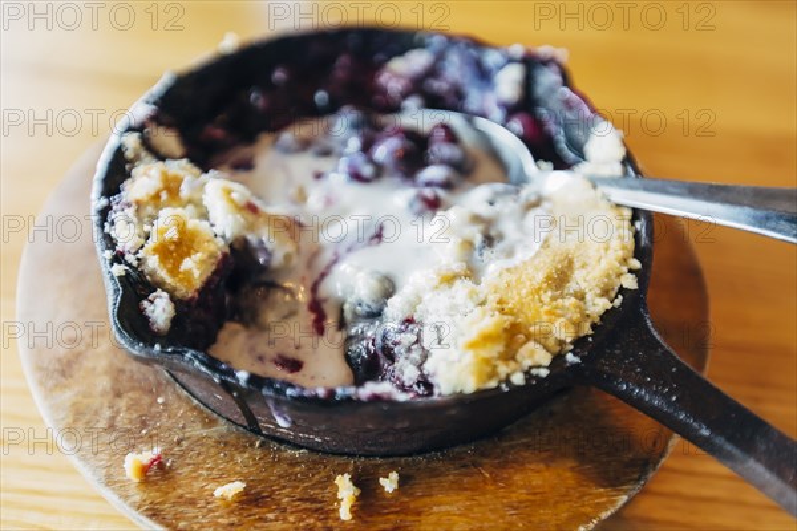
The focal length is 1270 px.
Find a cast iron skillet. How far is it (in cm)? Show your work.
Location: (439, 417)
Edges: (104, 157), (795, 465)
Apparent size = √((795 - 104)² + (465 - 157)²) = 757 px
Physical size ≈ 19.9 cm
Depth = focal length × physical size / apparent size = 1270 × 19.9 / 757 = 33.4 cm
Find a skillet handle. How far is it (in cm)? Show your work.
Location: (694, 409)
Edges: (606, 343), (795, 483)
Apparent size = √((795 - 606)² + (483 - 343)²) = 235 px
Physical size ≈ 6.0 cm
Depth = focal length × physical size / apparent size = 1270 × 6.0 / 235 = 32.4 cm
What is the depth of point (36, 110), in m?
0.47
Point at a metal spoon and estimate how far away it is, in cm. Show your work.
Location: (647, 190)
Edges: (416, 118), (796, 225)
Apparent size = √((796 - 416)² + (225 - 118)²) = 395 px
Physical size ≈ 11.3 cm
Depth = focal length × physical size / apparent size = 1270 × 11.3 / 395 = 36.3 cm
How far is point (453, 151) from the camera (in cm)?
41.0
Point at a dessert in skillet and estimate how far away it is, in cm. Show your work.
Location: (373, 248)
Edges: (106, 228), (636, 264)
Apparent size = √((636 - 106)² + (264 - 228)²) = 531 px
Physical size ≈ 15.4 cm
Depth = focal length × physical size / apparent size = 1270 × 15.4 / 531 = 36.8 cm
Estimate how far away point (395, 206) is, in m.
0.39
